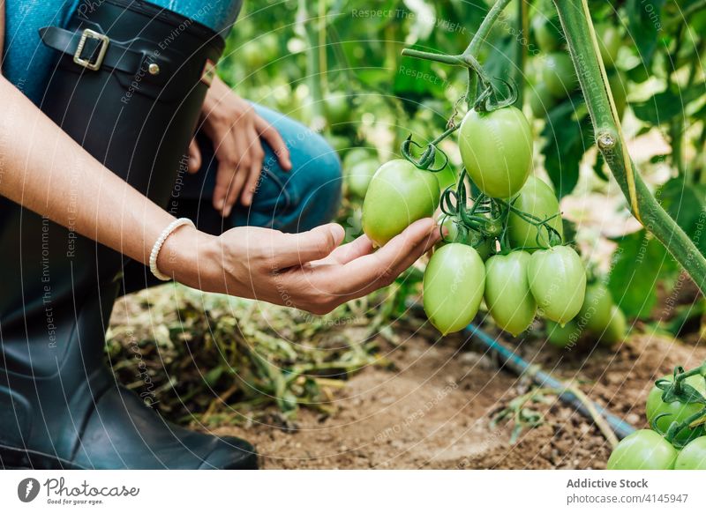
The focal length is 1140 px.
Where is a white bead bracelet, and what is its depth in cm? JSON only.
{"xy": [161, 243], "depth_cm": 86.1}
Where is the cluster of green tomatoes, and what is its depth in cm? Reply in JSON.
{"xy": [484, 229], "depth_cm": 81.7}
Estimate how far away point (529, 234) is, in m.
0.829
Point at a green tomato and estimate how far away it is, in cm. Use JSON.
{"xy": [497, 150], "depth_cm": 76.1}
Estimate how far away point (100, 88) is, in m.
0.946
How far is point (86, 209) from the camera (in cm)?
86.2
